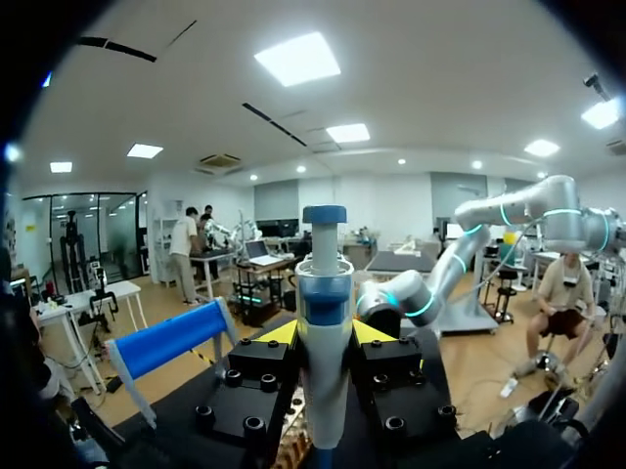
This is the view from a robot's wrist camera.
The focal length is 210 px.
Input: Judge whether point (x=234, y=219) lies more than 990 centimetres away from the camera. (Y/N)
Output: N
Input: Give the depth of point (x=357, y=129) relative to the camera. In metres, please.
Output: 2.757
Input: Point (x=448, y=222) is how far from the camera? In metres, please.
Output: 4.521
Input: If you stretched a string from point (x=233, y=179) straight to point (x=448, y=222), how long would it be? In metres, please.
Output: 5.697
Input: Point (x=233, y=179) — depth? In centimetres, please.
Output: 502.0
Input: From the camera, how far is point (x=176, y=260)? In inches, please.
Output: 98.4
